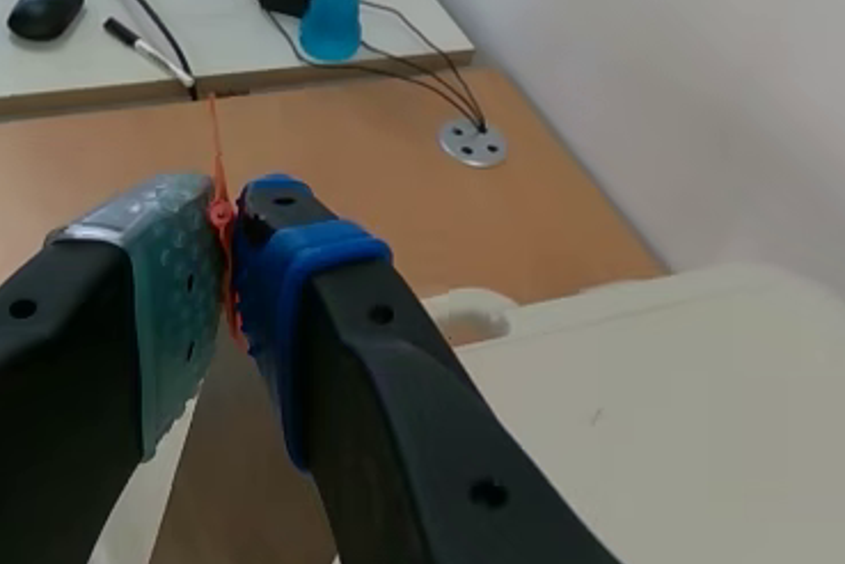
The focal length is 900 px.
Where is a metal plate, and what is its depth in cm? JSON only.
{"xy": [468, 145], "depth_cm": 94.0}
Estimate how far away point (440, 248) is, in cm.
83.2
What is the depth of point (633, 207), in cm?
88.9
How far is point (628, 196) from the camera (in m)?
0.894
